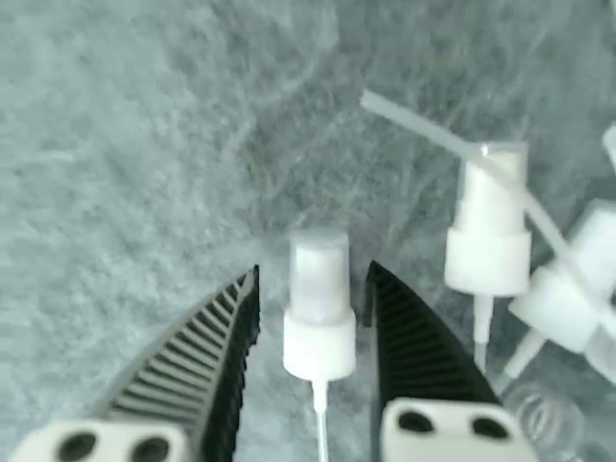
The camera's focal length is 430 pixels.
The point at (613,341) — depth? 4.7 in
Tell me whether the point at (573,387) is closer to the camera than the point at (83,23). no
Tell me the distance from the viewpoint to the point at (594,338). 4.8 in
